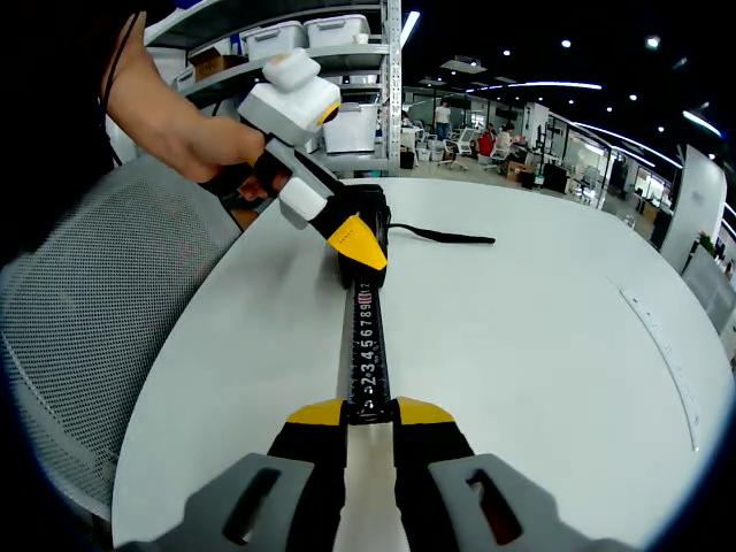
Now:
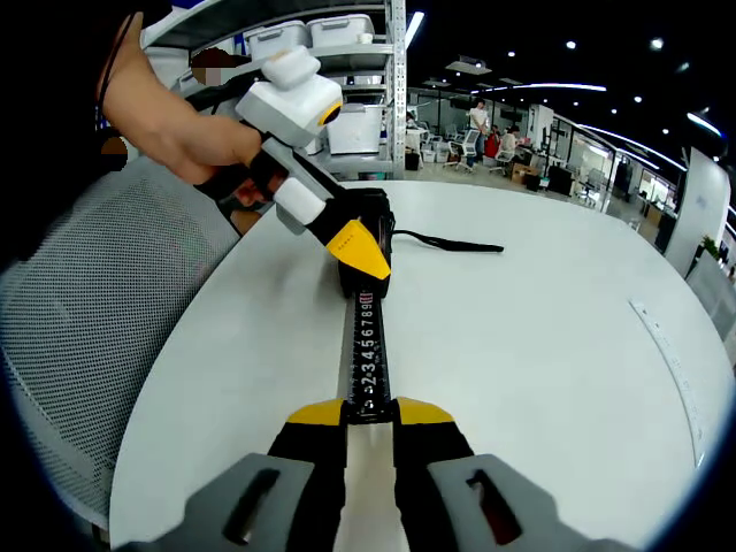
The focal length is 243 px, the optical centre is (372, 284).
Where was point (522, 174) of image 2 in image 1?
[517, 171]
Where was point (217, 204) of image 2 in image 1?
[221, 200]
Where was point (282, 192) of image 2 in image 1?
[286, 190]
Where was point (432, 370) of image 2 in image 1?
[431, 355]
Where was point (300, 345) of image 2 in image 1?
[303, 334]
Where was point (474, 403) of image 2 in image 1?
[471, 386]
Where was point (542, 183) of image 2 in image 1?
[537, 180]
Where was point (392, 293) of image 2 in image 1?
[389, 284]
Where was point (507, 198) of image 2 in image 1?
[503, 195]
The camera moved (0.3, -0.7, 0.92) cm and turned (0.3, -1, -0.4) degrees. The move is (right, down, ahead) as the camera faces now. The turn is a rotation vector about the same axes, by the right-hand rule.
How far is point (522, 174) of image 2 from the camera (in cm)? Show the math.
Same point in image 1: (517, 171)
Lens distortion: too large to triangulate
Depth by eye ≈ 332.6 cm
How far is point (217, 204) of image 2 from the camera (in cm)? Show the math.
Same point in image 1: (221, 200)
Lens distortion: too large to triangulate
Depth by eye ≈ 29.8 cm
